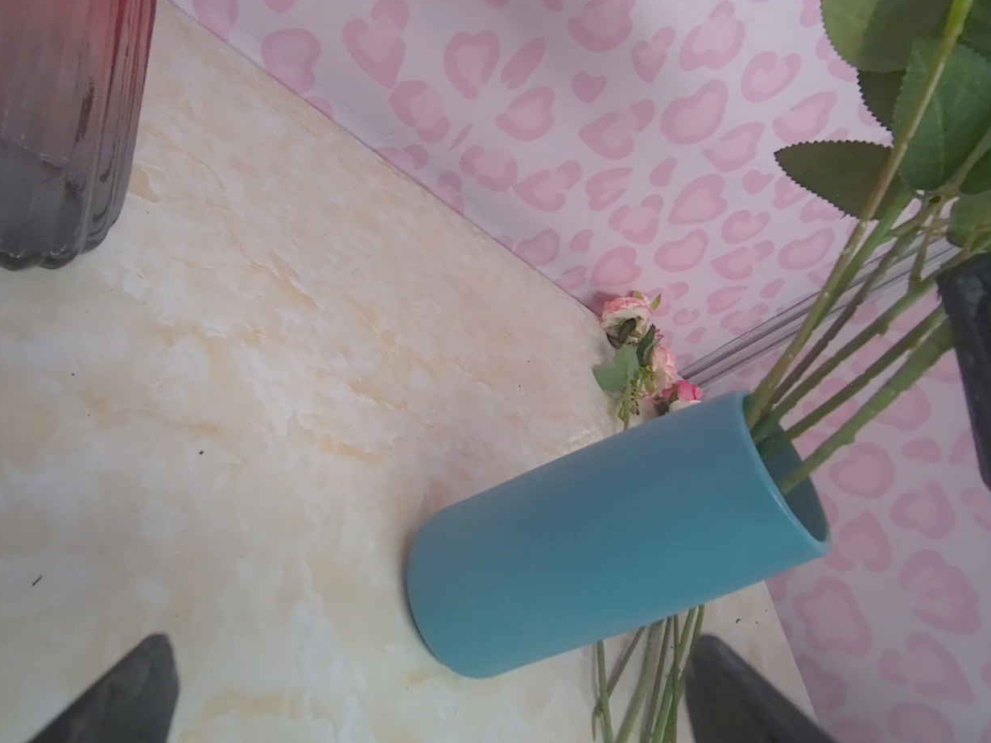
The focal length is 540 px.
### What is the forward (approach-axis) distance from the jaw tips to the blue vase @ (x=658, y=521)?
About 0.120m

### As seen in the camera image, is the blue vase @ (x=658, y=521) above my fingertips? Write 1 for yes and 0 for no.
1

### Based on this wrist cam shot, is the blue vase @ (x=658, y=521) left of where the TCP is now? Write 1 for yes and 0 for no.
0

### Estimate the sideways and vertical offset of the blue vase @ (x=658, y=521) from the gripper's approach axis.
Right 0.105m / down 0.079m

